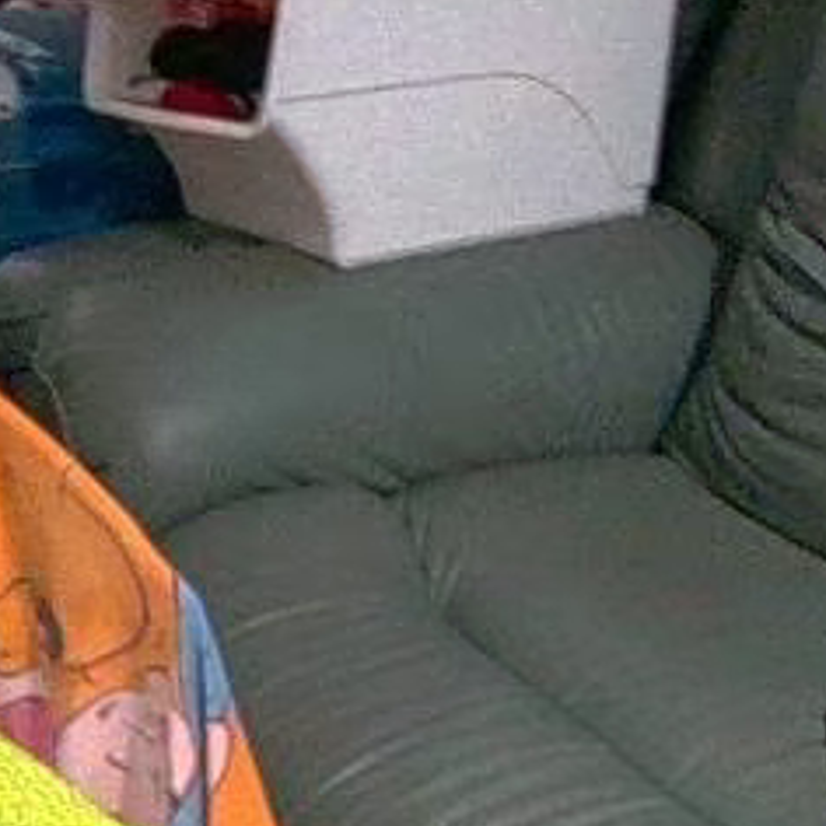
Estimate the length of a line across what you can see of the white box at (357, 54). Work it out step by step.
Real span ~ 49.4 cm
Opposite edges: (88, 65), (669, 43)
Span in the image = sqrt((669 - 88)**2 + (65 - 43)**2) = 581 px
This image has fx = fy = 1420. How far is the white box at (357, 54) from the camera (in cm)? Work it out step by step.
Depth = focal length * real span / span in the image = 1420 * 49.4 / 581 = 120.7 cm
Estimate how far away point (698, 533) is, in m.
1.043
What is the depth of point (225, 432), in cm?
103.9
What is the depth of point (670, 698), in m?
0.869
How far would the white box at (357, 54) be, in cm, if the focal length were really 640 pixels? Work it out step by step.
Depth = focal length * real span / span in the image = 640 * 49.4 / 581 = 54.4 cm
